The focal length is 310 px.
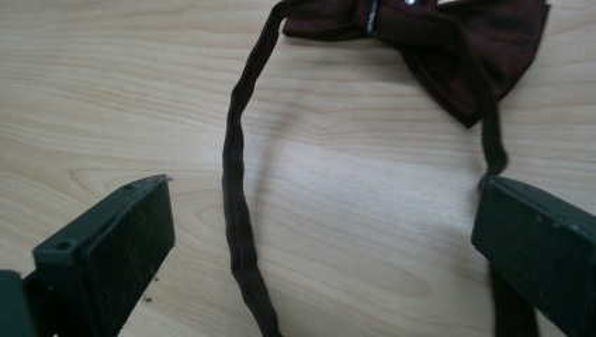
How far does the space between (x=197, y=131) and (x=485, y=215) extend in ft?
0.462

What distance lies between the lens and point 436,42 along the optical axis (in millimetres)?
121

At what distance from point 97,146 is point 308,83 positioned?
0.443ft

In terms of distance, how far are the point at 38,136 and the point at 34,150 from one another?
11mm

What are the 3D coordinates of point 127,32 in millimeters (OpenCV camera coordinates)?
(-125, -99, 222)

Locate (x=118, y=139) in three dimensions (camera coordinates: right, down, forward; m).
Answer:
(-0.108, -0.017, 0.184)

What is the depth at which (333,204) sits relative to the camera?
0.436ft

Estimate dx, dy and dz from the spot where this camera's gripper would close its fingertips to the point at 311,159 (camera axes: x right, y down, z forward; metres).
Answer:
(-0.002, -0.011, 0.031)

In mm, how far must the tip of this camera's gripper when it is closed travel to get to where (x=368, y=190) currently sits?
29

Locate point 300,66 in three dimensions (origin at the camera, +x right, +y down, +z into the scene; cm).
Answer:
(0.1, -5.5, 16.5)

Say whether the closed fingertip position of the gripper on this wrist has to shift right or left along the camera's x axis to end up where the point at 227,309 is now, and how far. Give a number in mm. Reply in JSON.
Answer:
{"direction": "left", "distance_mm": 39}

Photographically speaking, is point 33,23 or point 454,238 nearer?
point 454,238

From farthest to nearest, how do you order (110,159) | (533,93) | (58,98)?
(58,98), (110,159), (533,93)

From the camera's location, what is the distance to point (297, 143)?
0.149 metres

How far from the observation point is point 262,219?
0.457 feet

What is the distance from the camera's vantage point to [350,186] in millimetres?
134

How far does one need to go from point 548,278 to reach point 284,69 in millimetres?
142

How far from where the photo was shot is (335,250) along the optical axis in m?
0.126

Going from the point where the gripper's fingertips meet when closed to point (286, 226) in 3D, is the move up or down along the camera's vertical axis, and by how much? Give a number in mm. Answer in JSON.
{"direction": "down", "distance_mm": 19}

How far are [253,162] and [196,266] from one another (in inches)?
2.18

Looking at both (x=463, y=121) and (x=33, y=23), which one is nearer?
(x=463, y=121)

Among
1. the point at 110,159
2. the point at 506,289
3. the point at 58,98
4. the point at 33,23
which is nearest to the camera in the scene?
the point at 506,289

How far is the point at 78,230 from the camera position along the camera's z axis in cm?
6.1

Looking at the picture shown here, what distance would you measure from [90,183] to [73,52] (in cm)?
12.2

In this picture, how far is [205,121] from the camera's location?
0.170 m

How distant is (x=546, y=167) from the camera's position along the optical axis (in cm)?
11.5

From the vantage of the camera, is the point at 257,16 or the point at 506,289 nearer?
the point at 506,289
